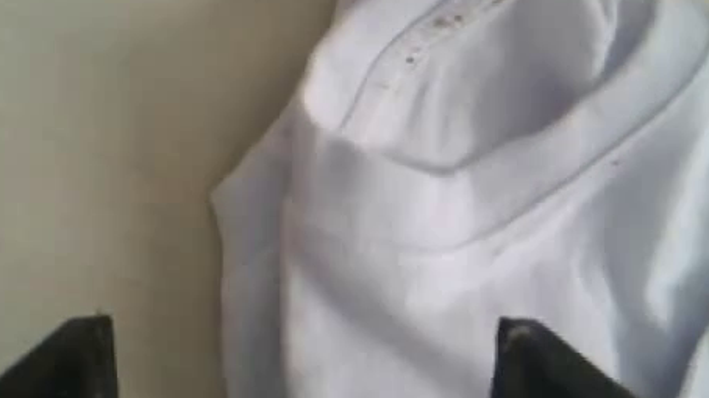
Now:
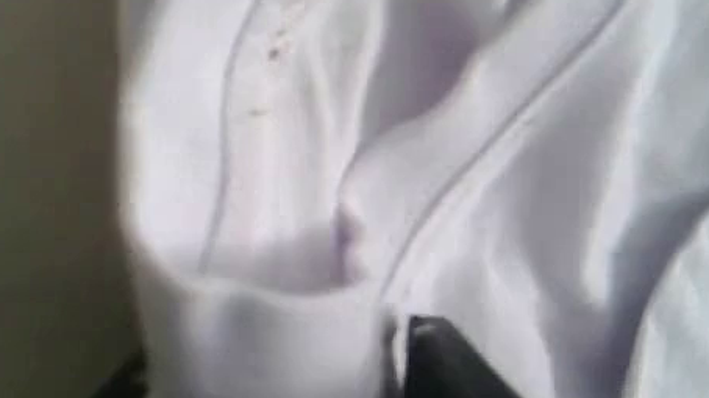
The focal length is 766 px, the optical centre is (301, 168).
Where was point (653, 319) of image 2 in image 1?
[706, 346]
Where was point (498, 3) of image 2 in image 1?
[594, 72]
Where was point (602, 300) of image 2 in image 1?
[662, 321]
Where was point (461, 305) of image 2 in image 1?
[553, 289]
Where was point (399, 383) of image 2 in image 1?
moved
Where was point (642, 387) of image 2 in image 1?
out of view
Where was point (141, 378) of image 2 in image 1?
on the gripper
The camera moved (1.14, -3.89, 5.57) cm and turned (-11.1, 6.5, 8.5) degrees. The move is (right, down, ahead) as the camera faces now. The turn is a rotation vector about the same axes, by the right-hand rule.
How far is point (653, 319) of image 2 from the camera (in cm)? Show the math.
Match in image 1: (706, 346)
Lens distortion: small
Corrected for the turn = (706, 346) rotated by (11.1, -6.5, -8.5) degrees = (604, 139)
Parallax in y = 139 - 319 = -180 px
Pixels from centre = 139 - 168 = -29 px
Depth = (focal length * move down - pixels from centre * move ahead) / parallax = (766 * (-3.89) - (-29) * 5.57) / (-180) = (-2979.74 - (-161.53)) / (-180) = -2818.21 / (-180) = 15.7 cm
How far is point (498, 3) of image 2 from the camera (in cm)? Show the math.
Match in image 1: (594, 72)
Lens distortion: small
Corrected for the turn = (594, 72) rotated by (11.1, -6.5, -8.5) degrees = (481, -115)
Parallax in y = -115 - 3 = -118 px
Pixels from centre = -115 - 168 = -283 px
Depth = (focal length * move down - pixels from centre * move ahead) / parallax = (766 * (-3.89) - (-283) * 5.57) / (-118) = (-2979.74 - (-1576.31)) / (-118) = -1403.43 / (-118) = 11.9 cm
